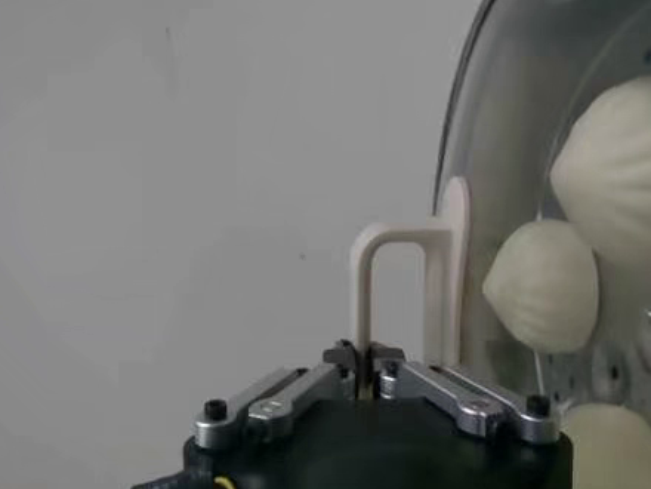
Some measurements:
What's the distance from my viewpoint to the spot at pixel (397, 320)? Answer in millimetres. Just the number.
535
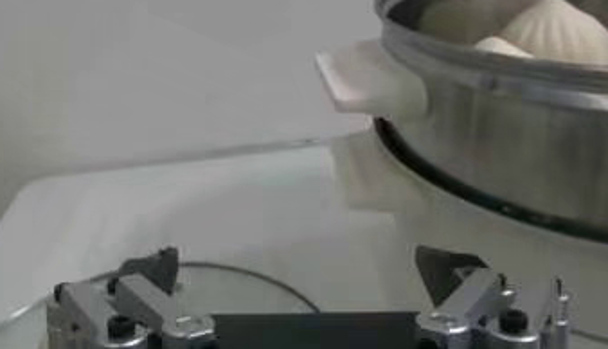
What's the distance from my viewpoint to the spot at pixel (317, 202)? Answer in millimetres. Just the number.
578
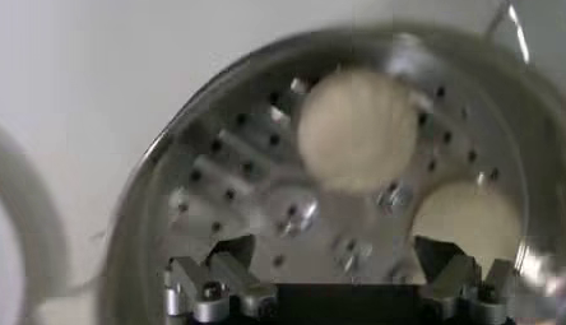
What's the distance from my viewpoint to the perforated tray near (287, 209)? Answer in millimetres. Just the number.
282
